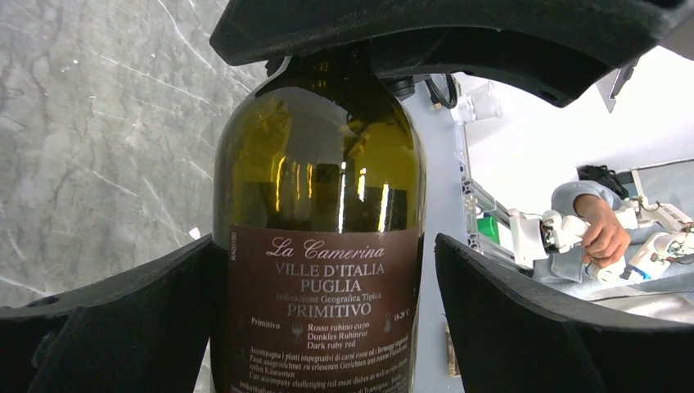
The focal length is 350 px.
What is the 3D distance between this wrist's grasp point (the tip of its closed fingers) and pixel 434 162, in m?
0.573

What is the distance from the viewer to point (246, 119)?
102mm

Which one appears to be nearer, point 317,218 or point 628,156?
point 317,218

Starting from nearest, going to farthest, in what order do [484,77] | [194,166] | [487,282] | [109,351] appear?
[109,351]
[487,282]
[484,77]
[194,166]

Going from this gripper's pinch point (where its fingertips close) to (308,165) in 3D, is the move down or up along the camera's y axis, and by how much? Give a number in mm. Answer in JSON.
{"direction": "up", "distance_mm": 26}

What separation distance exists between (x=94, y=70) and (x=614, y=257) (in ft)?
3.300

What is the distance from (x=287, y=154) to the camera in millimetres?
95

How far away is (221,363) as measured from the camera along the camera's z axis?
0.104 m

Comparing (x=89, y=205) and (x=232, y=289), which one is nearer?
(x=232, y=289)

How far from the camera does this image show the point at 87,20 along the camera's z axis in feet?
0.804

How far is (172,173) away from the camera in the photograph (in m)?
0.270

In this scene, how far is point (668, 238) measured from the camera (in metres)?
0.866

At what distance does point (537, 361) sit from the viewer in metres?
0.070

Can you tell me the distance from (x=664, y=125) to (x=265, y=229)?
7.435ft

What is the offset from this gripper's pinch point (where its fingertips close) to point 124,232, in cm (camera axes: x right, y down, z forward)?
(-14.3, 0.6, 8.7)

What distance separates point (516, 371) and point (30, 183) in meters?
0.258

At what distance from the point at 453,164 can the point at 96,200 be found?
67.3cm

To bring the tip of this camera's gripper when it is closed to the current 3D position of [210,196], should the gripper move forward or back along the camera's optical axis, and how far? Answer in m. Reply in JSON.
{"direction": "forward", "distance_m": 0.143}

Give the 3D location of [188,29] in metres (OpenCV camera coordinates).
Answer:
(-0.139, -0.149, 0.309)

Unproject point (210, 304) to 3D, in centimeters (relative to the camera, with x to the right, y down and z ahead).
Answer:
(-4.9, 3.8, 12.7)

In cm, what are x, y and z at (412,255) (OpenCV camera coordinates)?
(2.0, 1.7, 10.6)

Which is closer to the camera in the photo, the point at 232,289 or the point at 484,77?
the point at 232,289

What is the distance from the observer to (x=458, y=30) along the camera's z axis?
0.126 meters

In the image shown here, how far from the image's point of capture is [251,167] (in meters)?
0.097

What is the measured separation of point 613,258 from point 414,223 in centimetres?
93.9

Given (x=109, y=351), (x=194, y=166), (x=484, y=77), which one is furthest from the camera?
(x=194, y=166)
